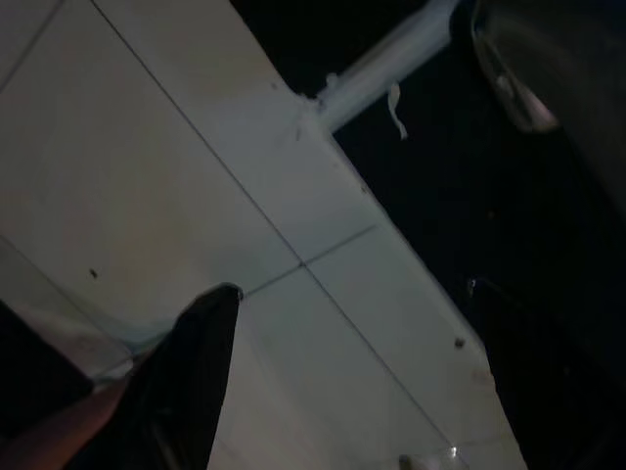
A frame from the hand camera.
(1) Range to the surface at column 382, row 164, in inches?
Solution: about 24.6 in
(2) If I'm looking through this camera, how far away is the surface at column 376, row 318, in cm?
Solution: about 82.2 cm
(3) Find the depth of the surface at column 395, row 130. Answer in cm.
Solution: about 60.2 cm
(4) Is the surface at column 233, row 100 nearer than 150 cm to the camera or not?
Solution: yes
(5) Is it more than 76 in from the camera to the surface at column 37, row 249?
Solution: no
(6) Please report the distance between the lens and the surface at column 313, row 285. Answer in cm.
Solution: about 80.8 cm
